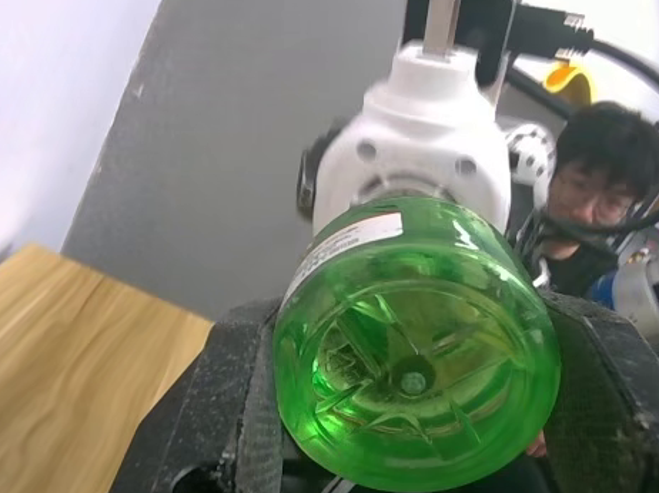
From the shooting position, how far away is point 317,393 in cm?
8.8

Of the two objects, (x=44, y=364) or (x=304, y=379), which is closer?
(x=304, y=379)

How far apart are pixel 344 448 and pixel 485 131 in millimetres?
102

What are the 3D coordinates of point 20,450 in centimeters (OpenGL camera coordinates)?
(-20.8, -13.8, -38.1)

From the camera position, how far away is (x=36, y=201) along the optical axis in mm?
609

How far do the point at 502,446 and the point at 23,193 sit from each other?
0.581 m

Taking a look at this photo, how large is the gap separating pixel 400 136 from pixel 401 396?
8.0 cm

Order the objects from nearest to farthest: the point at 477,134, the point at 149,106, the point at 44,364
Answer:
the point at 477,134, the point at 44,364, the point at 149,106

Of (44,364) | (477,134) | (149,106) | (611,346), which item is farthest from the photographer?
(149,106)

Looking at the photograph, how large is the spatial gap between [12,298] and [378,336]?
516 mm

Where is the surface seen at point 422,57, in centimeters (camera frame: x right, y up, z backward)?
(2.7, 5.6, -16.7)

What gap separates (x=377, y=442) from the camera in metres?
0.090

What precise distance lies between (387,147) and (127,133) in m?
0.683

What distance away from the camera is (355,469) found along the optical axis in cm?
8.9

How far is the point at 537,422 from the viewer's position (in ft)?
0.273

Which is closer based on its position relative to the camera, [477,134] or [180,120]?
[477,134]

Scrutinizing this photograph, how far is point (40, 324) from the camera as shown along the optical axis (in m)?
0.500

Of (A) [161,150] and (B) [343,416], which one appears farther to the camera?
(A) [161,150]

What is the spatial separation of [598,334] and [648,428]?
0.018 m

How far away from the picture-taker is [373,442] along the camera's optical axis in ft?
0.295

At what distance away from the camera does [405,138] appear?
0.484 ft

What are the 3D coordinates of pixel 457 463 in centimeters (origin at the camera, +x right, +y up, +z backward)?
(2.0, -3.5, -8.8)

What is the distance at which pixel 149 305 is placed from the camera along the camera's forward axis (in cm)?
60.7
